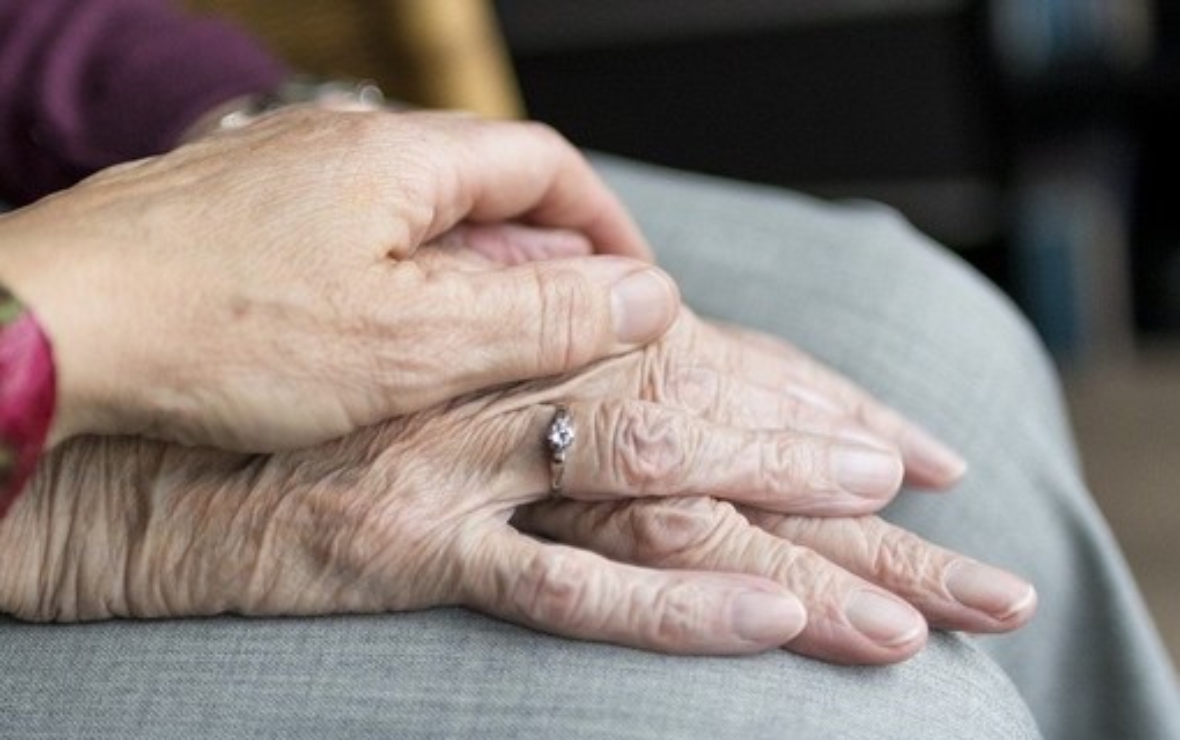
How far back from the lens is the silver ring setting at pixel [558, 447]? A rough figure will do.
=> The estimated depth of the silver ring setting at pixel [558, 447] from the camera is 565 millimetres.
